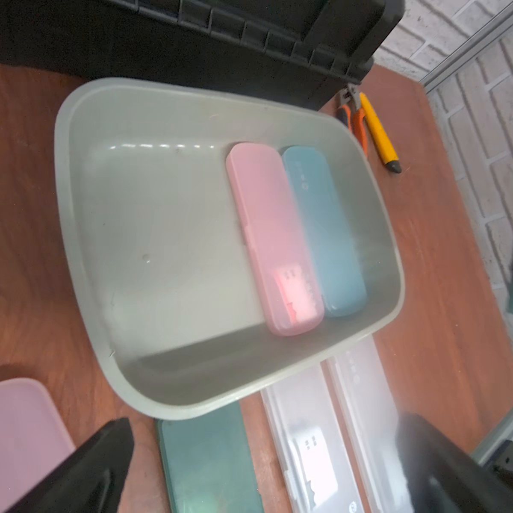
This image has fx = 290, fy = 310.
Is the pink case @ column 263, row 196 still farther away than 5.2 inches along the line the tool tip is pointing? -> yes
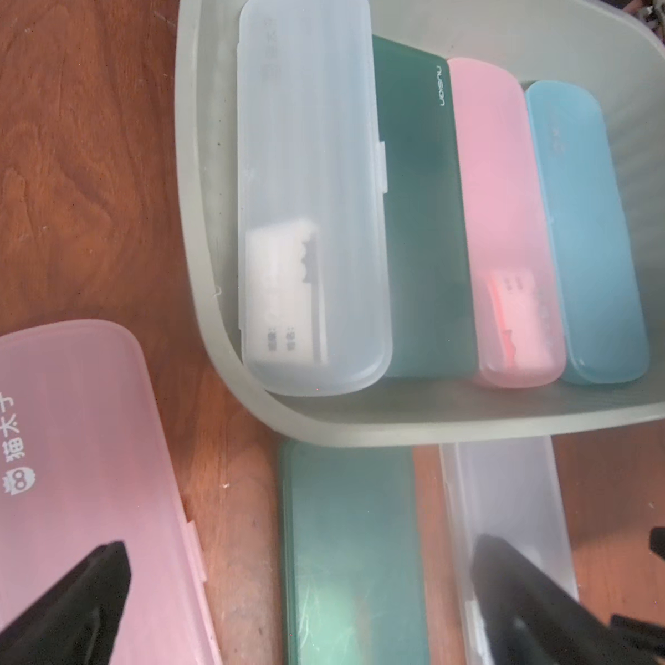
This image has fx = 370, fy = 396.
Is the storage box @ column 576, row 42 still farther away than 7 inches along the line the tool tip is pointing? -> yes
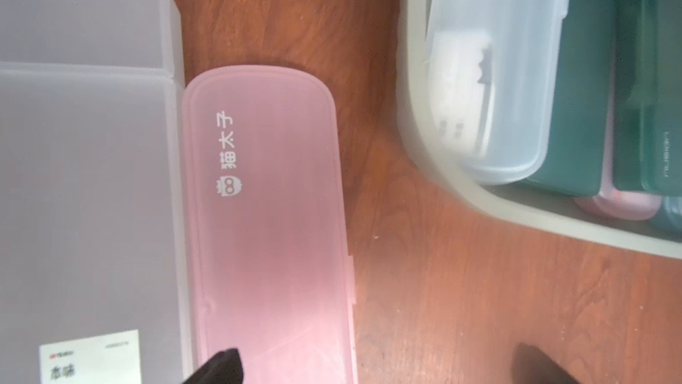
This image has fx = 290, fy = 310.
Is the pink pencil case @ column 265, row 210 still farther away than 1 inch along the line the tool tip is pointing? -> yes
